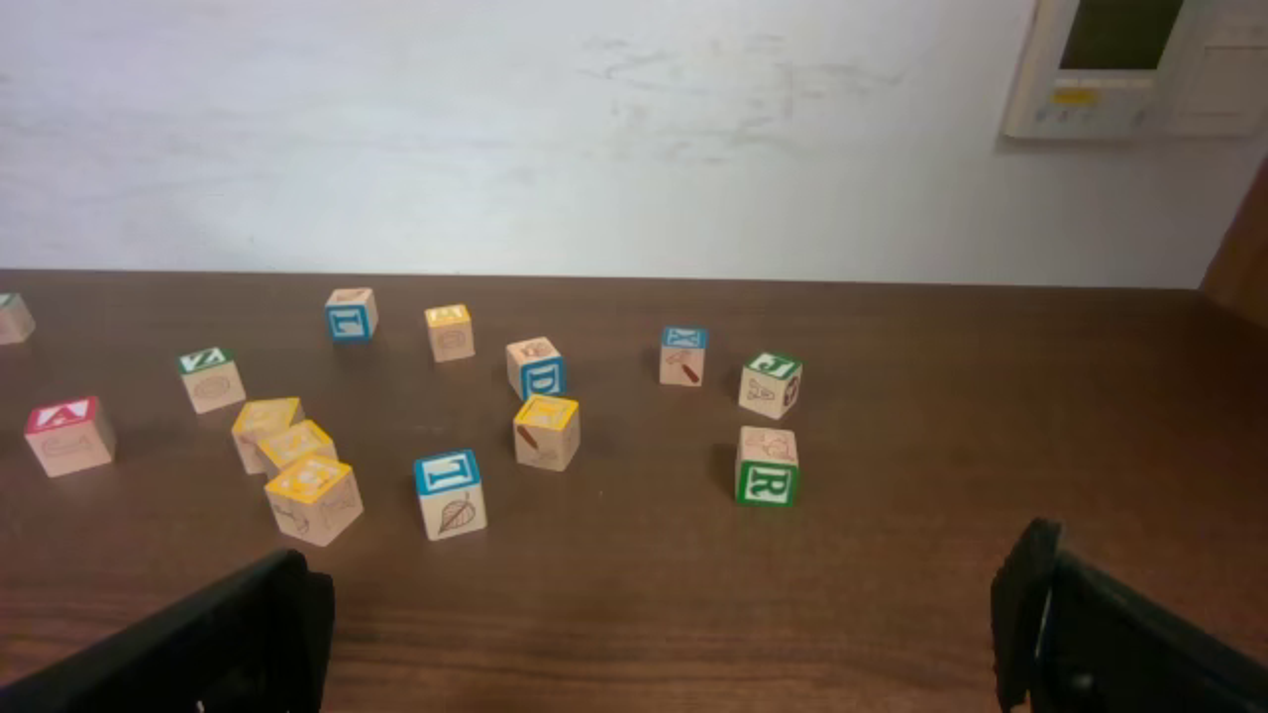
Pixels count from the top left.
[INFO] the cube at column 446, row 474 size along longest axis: 0.041 m
